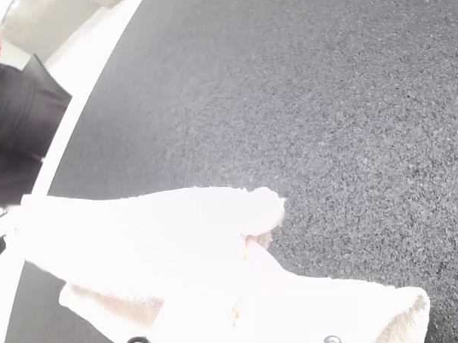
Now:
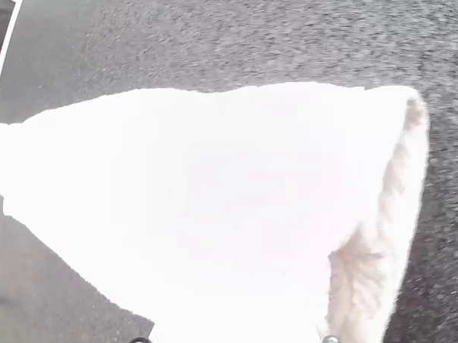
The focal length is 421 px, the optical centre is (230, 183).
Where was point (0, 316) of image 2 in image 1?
out of view
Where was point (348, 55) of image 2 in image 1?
[396, 260]
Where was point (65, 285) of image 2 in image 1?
out of view
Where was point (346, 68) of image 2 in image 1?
[394, 268]
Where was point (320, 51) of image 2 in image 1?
[379, 254]
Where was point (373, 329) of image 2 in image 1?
out of view
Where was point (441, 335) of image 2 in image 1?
out of view
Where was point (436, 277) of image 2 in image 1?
out of view
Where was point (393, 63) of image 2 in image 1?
[423, 268]
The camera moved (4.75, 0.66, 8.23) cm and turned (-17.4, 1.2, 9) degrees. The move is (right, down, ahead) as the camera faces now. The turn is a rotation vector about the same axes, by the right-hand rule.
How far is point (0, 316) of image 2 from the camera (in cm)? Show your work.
Same point in image 1: out of view, so can't triangulate
Depth by eye ≈ 46.4 cm
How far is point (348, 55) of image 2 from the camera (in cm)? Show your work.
Same point in image 1: (396, 260)
Lens distortion: too large to triangulate
Depth by eye ≈ 13.0 cm
